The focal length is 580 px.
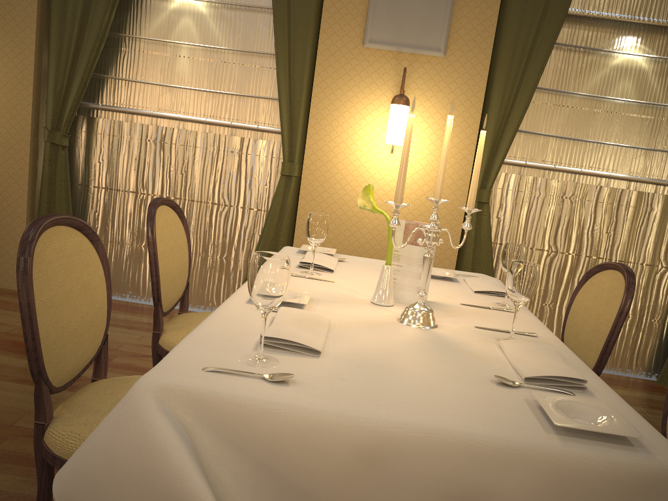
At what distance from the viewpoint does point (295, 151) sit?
3778 mm

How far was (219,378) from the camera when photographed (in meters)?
1.09

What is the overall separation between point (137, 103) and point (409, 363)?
11.0ft

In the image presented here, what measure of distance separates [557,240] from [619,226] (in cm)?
41

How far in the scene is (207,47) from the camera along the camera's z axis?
12.7 feet

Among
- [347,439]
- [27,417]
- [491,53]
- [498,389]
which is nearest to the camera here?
[347,439]

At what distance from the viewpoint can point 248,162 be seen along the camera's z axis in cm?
398

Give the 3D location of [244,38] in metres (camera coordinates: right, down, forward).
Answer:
(-0.60, -1.43, 3.91)

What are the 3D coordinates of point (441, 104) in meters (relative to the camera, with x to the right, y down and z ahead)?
(0.68, -0.93, 3.66)

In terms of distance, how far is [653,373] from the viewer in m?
3.99

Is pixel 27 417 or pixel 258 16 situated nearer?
pixel 27 417

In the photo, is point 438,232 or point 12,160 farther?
point 12,160

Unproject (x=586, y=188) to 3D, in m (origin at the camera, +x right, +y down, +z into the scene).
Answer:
(1.69, -0.42, 3.86)

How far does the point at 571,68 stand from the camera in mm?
3797

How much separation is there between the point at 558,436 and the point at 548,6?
10.7 feet

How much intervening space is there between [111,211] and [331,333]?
3.09 meters

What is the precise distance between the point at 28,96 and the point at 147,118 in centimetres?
76

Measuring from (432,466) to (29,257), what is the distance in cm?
101

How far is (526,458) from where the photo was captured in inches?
39.7

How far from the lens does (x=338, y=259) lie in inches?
101

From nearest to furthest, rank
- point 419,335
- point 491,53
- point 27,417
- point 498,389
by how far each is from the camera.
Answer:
point 498,389
point 419,335
point 27,417
point 491,53

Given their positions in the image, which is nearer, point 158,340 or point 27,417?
point 158,340

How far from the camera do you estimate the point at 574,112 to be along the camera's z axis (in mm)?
3836
